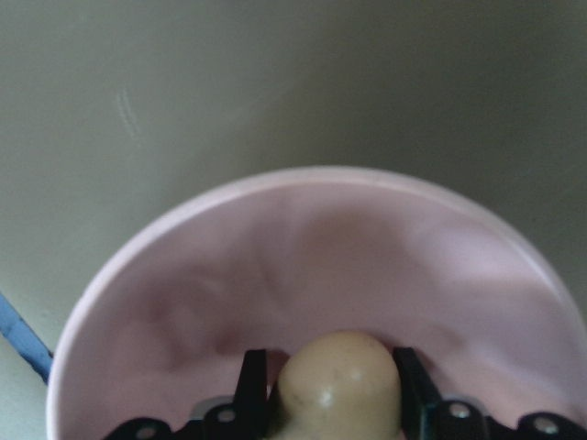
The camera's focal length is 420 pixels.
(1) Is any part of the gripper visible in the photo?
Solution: Yes, its jaws are.
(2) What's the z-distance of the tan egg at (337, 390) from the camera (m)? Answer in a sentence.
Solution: It's about 0.145 metres away.
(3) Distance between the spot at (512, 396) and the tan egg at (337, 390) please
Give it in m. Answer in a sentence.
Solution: That's roughly 0.097 metres.
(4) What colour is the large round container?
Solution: The container is pale pink.
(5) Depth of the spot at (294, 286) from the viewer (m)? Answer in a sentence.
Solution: Its depth is about 0.173 metres.
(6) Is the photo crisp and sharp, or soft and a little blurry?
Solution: The photo is soft and a little blurry.
